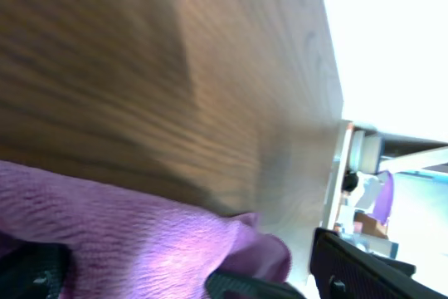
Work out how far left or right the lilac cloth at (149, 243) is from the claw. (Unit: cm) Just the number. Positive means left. +1.4
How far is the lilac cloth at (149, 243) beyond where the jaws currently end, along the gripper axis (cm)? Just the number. 1.0
